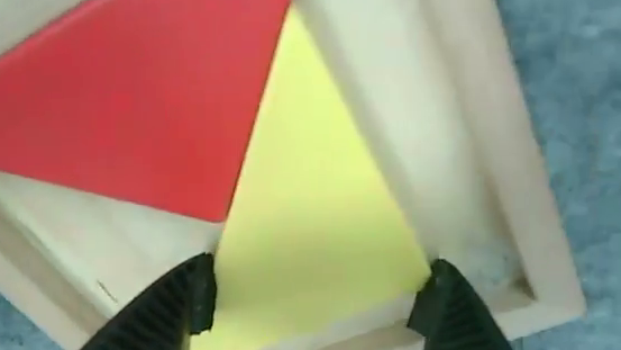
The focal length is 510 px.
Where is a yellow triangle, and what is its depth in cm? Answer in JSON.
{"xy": [306, 216], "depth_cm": 12.7}
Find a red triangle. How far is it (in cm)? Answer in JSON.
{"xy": [131, 91], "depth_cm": 11.0}
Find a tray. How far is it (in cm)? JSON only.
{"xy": [503, 147], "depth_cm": 11.5}
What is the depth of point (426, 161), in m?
0.12
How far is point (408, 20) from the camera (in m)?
0.10
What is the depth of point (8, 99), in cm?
11.0
